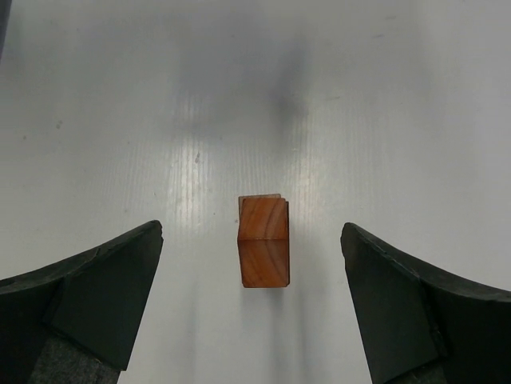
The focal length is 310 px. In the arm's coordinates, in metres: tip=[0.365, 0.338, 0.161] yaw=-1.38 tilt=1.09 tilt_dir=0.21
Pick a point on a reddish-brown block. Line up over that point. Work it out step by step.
Reddish-brown block: pixel (263, 234)
Going straight down, the gripper lands at: (259, 237)
Offset right in the picture ~ 0.003 m
Offset up in the picture ~ 0.003 m
Picture right, in the arm's axes = (cos(yaw), sin(yaw)) = (cos(-1.38), sin(-1.38)) = (0.190, -0.982)
Picture up, in the arm's axes = (-sin(yaw), cos(yaw)) = (0.982, 0.190)
Move = offset right * picture right + offset up * picture up = 0.003 * (0.190, -0.982) + 0.003 * (0.982, 0.190) = (0.004, -0.002) m
New position = tip + move = (0.365, 0.338) + (0.004, -0.002) = (0.369, 0.336) m
Length of the move = sqrt(0.004**2 + (-0.002)**2) = 0.004 m
Lined up before the move (within 0.02 m)? 0.004 < 0.02, so yes
